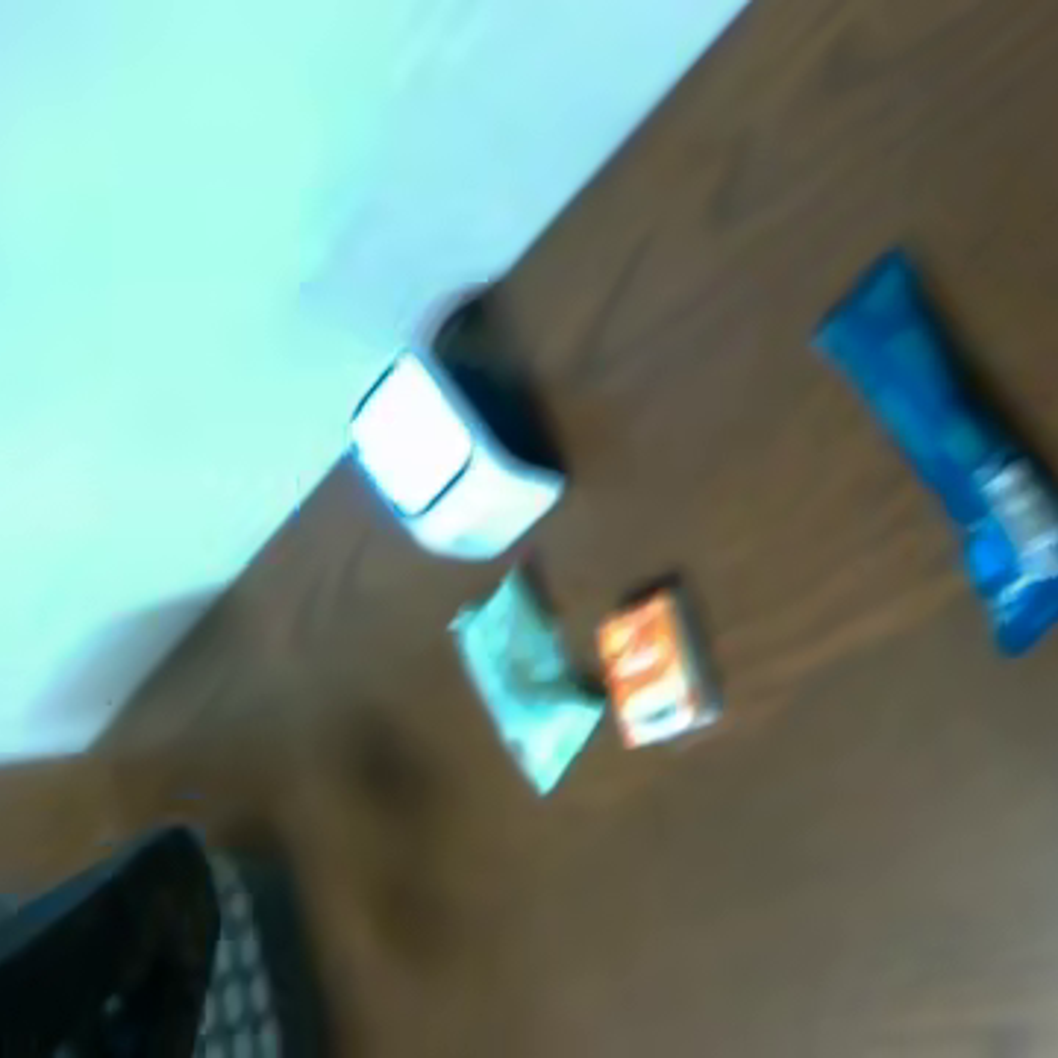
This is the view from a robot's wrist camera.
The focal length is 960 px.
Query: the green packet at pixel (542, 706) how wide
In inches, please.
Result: about 2.2 inches
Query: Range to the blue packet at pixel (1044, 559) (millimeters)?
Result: about 397 millimeters
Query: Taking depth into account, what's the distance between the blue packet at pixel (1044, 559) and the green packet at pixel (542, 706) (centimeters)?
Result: about 31.6 centimeters
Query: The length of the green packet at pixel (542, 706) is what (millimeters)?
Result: about 113 millimeters
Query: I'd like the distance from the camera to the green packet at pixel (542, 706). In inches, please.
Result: about 23.1 inches
